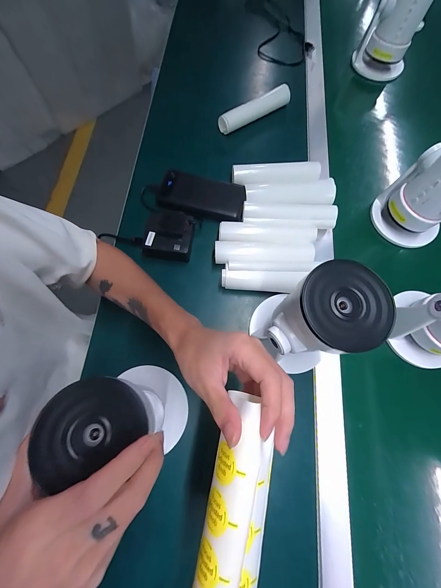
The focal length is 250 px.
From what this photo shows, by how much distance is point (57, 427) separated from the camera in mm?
190

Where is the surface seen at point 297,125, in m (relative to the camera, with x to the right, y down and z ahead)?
(0.157, -0.343, 0.500)

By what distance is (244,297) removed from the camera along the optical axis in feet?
1.34

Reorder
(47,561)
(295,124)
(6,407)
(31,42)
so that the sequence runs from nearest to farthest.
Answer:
(47,561)
(6,407)
(295,124)
(31,42)

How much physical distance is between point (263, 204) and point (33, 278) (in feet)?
1.14

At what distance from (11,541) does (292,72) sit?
0.79 meters

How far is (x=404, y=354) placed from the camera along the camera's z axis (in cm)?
37.5

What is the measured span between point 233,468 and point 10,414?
0.23 metres

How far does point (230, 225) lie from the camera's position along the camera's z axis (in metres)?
0.42

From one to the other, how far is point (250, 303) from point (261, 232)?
0.388ft

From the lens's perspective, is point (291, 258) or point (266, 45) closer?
point (291, 258)

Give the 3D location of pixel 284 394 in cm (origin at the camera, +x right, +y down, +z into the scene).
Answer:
(5.0, 7.9, 19.2)

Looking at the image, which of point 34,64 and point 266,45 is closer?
point 266,45

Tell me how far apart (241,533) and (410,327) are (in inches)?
12.60

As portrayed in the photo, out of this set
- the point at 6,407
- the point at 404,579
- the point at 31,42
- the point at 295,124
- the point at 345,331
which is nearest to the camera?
the point at 345,331

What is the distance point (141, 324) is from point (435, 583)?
49.8cm

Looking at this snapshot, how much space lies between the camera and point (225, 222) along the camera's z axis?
0.42 meters

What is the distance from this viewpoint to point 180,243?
15.70 inches

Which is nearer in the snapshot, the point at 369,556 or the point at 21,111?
the point at 369,556

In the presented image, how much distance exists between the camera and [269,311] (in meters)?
0.40

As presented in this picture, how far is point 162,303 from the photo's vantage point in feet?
0.95

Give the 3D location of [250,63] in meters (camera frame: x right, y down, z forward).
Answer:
(0.071, -0.551, 0.585)

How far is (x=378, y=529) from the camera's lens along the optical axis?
321 mm
